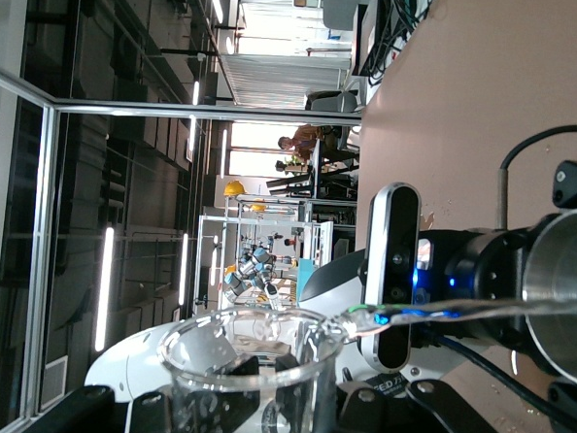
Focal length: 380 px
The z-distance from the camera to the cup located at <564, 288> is 16.0 cm.
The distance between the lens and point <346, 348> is 27.3 cm.
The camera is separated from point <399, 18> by 89.6 cm.
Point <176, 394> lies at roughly 10.3 cm from the camera.
